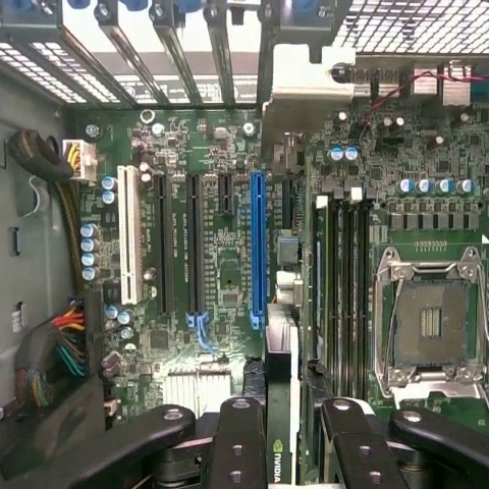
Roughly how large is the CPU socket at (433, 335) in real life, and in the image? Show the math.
Actual span ≈ 8.7 cm
Edges: (433, 261), (433, 391)
Span in pixels = 391 - 261 = 130 px
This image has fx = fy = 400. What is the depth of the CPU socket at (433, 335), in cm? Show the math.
Distance from the camera = focal length * actual span / span in pixels = 400 * 8.7 / 130 = 26.8 cm
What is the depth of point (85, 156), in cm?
23.7
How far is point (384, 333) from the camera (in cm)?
27.0
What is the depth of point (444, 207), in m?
0.27
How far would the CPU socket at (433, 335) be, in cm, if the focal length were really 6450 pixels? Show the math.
Distance from the camera = focal length * actual span / span in pixels = 6450 * 8.7 / 130 = 431.7 cm
